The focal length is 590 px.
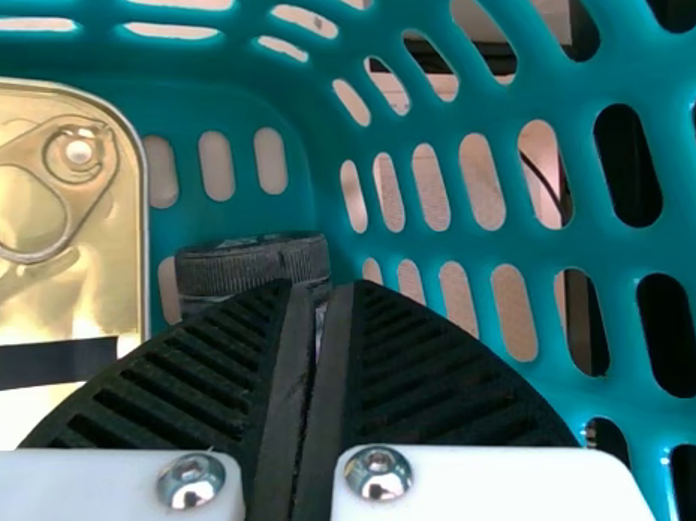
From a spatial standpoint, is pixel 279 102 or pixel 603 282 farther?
pixel 279 102

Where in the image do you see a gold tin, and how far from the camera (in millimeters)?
(33, 193), 113 millimeters

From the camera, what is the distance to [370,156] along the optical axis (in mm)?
161

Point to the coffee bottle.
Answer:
[253, 268]

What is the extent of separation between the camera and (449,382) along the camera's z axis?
0.093m

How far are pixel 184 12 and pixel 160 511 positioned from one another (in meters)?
0.108

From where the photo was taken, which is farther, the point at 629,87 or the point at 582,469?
the point at 629,87

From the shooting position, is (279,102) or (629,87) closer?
(629,87)

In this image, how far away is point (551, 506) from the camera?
65 mm

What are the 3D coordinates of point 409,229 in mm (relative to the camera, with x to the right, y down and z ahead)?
(16, -8, 154)

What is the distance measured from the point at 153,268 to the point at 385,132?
0.077m

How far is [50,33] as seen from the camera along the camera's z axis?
131 mm

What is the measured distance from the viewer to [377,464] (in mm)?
70

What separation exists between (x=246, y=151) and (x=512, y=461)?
0.135 m

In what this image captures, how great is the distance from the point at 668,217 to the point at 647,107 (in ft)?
0.059

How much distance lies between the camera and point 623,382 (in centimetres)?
10.6

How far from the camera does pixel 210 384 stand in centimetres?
9.2

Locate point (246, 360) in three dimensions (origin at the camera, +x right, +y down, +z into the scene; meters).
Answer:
(-0.017, 0.017, 0.099)

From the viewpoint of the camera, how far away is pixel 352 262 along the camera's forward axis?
0.594 ft
